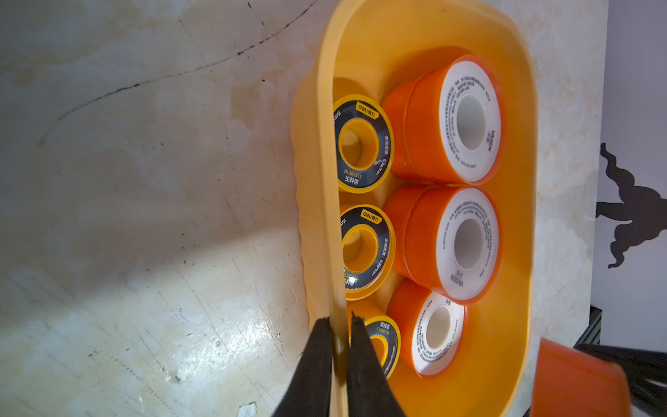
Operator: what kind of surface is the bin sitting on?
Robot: it's on a pale, stone-look surface with dark vein or crack lines.
Operator: closer to camera: the storage box at (516, 202) or the tabletop at (145, 216)?
Robot: tabletop
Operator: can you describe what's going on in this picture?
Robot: a yellow-orange bin holds two rows of tape rolls, some with white faces and orange sides and others with dark labels and yellow centres. black gripper fingers are at the bin's near edge. part of an orange object shows in the bottom right corner.
Operator: I'm checking: the orange-rimmed sealing tape at (429, 129) further than 2.2 in from the camera? Reply YES or NO.
Robot: YES
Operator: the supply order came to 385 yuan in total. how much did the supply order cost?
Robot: it cost 385 yuan.
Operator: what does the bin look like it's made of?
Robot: it looks like smooth plastic.
